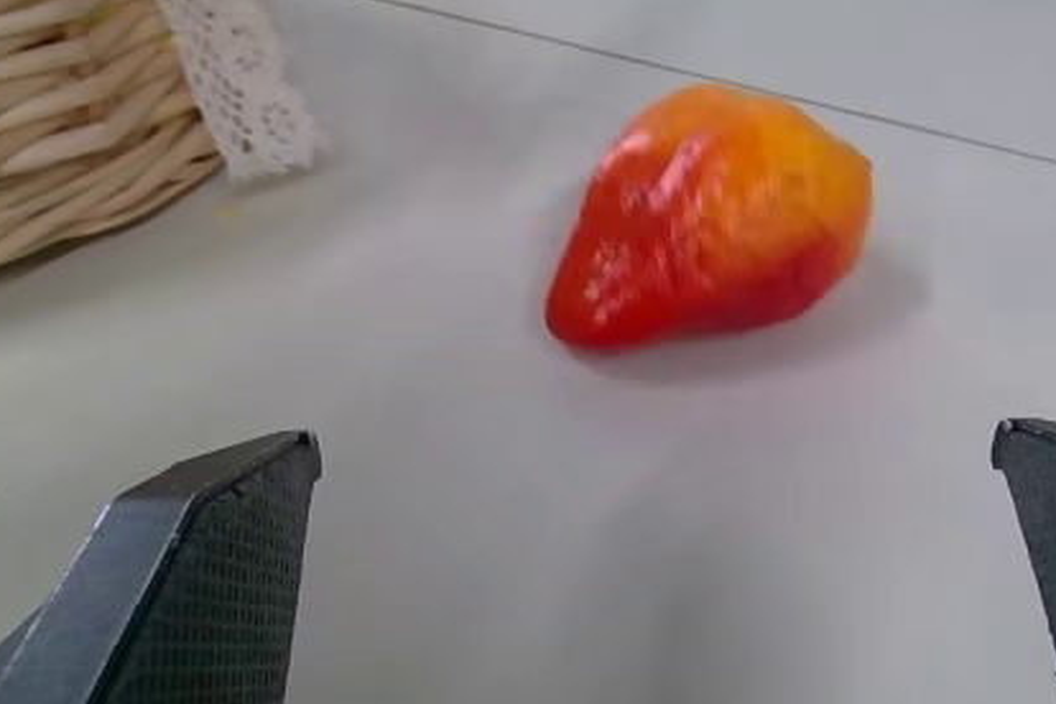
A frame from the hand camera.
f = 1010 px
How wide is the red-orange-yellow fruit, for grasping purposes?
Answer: 55 millimetres.
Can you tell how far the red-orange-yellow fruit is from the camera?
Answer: 201 millimetres.
